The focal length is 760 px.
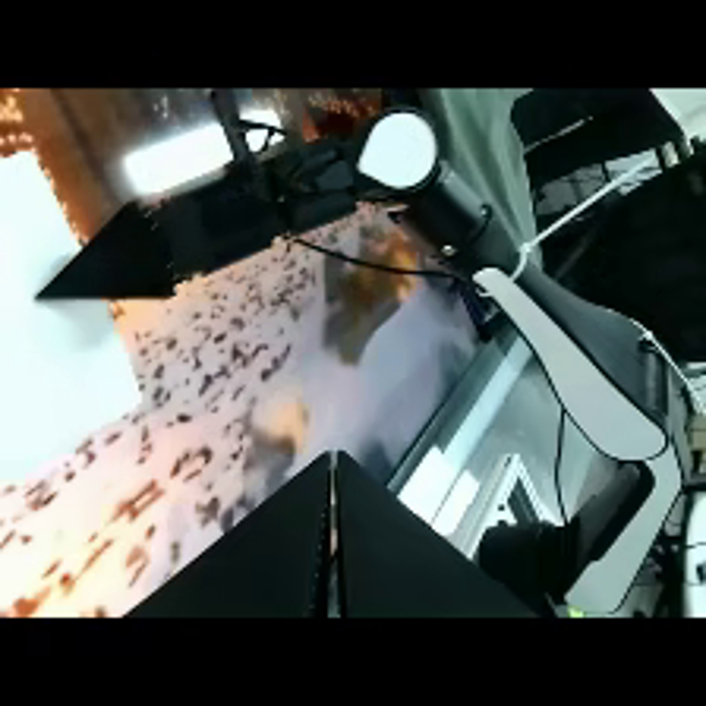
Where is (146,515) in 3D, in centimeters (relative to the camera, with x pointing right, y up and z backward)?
(-12.7, -10.5, -52.6)

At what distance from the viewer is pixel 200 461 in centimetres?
57.7

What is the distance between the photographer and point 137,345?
0.549 m

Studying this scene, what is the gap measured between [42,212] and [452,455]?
1.814 feet

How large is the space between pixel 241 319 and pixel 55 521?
0.244 meters

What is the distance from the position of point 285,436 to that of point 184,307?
0.489 feet

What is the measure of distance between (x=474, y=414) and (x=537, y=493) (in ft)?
0.629

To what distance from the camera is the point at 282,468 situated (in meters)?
0.654

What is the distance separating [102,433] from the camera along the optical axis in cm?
51.0

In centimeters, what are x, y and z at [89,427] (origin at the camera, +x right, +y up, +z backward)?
(-15.9, -4.1, -50.2)

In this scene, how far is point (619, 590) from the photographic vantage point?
0.746 metres

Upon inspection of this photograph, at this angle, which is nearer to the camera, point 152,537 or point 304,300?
point 152,537

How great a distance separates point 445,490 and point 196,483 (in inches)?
14.87

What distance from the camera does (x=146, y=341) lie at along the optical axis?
0.557 metres

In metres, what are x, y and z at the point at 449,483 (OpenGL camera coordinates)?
(0.138, -0.137, -0.872)

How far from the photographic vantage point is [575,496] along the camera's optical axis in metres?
1.173

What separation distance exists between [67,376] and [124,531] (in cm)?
11.0

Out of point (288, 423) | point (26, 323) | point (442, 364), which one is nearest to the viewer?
point (26, 323)

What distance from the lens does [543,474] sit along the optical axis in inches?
43.09

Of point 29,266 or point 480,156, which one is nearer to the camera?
point 29,266

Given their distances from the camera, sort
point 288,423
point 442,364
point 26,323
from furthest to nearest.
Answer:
point 442,364 → point 288,423 → point 26,323

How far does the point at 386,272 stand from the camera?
0.855 meters
